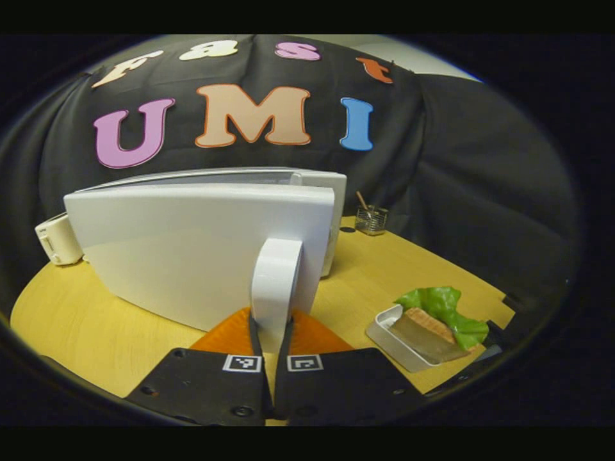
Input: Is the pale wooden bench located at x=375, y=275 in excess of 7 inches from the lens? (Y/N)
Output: Y
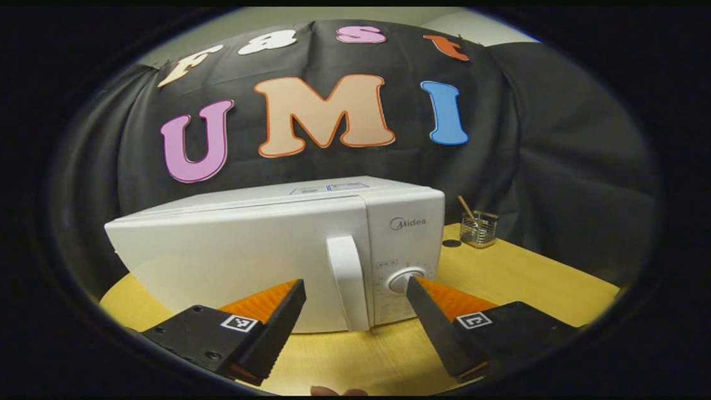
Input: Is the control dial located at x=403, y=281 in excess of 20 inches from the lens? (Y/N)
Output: N
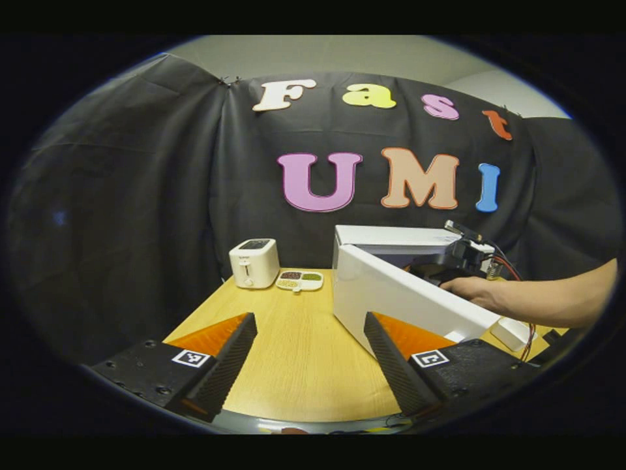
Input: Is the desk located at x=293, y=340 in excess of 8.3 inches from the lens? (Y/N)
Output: Y
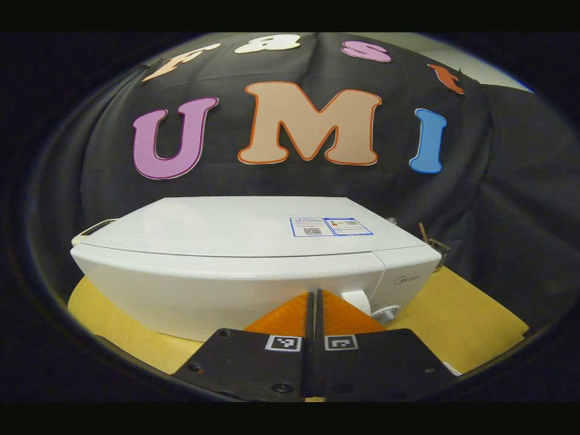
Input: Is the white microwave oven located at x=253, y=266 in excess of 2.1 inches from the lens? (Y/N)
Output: Y
